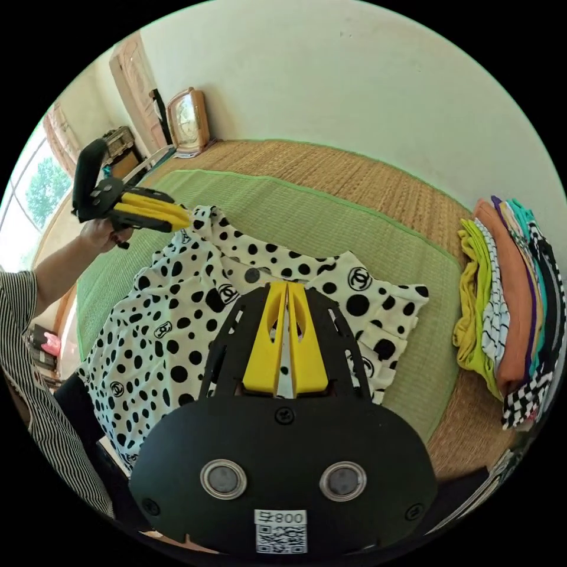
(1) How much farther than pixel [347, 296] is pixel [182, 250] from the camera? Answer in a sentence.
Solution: From the camera, pixel [182, 250] is more distant than pixel [347, 296] by 67 mm.
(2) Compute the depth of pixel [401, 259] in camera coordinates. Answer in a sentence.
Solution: From the lens, pixel [401, 259] is about 211 mm away.
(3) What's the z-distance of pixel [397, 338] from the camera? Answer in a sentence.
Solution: The camera depth at pixel [397, 338] is 161 mm.
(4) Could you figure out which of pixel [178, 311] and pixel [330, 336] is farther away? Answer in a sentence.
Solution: Between pixel [330, 336] and pixel [178, 311], the one that lies farther from the camera is pixel [178, 311].
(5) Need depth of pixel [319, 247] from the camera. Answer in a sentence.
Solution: From the lens, pixel [319, 247] is about 238 mm away.
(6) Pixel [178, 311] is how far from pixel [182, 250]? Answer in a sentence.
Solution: A string stretched from pixel [182, 250] to pixel [178, 311] would measure 110 mm.
